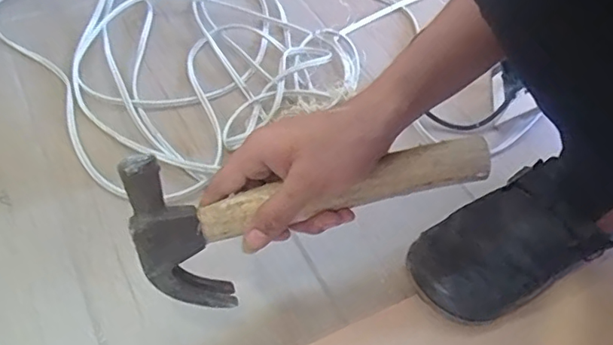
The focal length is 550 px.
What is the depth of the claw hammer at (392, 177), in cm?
42.7
